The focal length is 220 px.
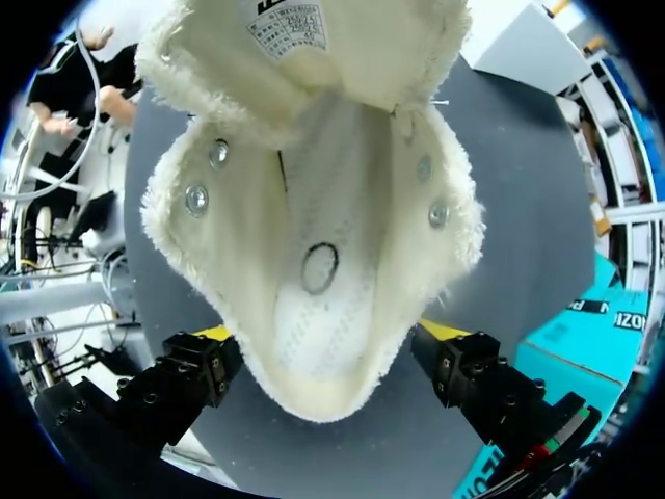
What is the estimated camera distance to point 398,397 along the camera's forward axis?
149mm

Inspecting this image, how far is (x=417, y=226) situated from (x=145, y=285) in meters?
0.209

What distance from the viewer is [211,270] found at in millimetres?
67

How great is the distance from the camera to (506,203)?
15.9 centimetres

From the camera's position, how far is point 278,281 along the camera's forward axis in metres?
0.131

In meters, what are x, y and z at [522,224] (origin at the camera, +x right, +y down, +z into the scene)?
(0.189, -0.022, 0.160)

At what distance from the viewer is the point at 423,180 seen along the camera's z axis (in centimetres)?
7.0

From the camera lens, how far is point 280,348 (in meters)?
0.131

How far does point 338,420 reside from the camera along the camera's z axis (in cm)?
14.6

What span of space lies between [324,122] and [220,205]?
0.108 metres

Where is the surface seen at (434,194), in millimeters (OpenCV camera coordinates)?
(32, -16, 64)

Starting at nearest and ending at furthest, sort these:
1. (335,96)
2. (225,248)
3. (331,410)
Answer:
(225,248) → (331,410) → (335,96)

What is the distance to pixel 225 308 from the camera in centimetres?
7.5

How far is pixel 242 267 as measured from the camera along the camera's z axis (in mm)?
89

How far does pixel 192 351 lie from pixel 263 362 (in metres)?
0.043

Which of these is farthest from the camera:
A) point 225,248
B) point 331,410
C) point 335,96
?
point 335,96

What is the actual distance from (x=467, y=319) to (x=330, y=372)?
11.9 centimetres

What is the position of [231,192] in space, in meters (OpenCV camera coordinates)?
(-0.039, -0.020, 0.076)

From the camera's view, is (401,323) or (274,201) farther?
(274,201)

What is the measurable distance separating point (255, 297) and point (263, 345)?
27 mm

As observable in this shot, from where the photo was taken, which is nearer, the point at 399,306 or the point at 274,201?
the point at 399,306

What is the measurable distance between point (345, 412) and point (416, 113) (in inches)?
5.82

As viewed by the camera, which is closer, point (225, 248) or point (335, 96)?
point (225, 248)
